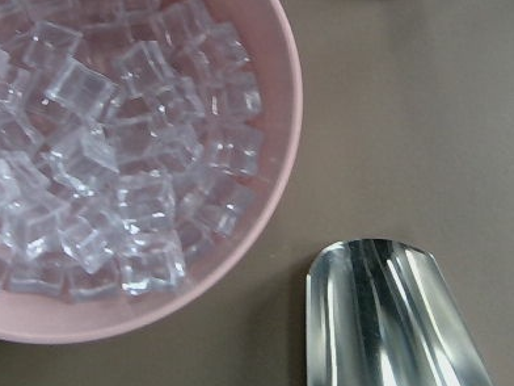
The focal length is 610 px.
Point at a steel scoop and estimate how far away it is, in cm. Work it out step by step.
Pixel: (396, 370)
Endpoints: (307, 339), (470, 339)
Size in the image = 470 - 307 = 163 px
True size: about 9.1 cm
Distance from the camera = focal length * true size / size in the image = 610 * 9.1 / 163 = 34.1 cm
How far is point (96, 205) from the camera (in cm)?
31.9
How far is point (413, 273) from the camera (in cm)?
34.2
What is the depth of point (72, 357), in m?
0.34
